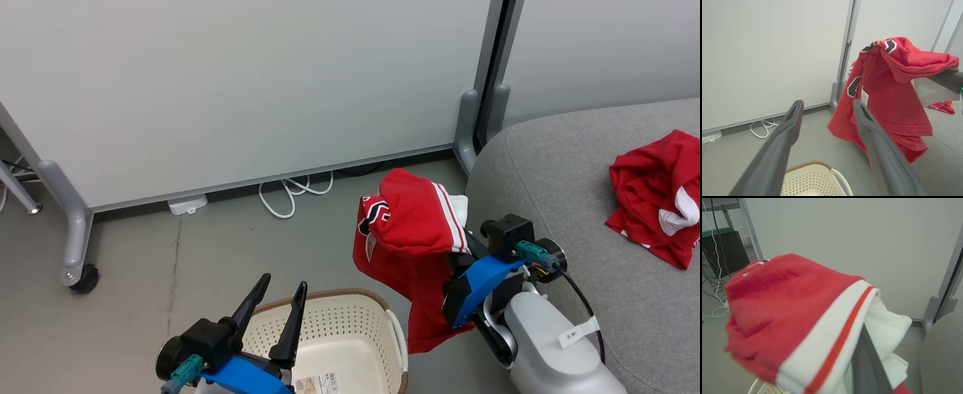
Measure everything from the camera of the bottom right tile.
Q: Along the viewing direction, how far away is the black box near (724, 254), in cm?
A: 166.8 centimetres
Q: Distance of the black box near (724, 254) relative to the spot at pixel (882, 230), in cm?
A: 191.0 centimetres
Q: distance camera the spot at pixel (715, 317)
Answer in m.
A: 1.026 metres
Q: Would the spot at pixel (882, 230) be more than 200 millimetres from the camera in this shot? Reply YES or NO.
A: YES
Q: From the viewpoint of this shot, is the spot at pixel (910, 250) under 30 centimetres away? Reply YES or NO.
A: NO
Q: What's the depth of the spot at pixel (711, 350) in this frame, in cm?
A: 76.4 centimetres
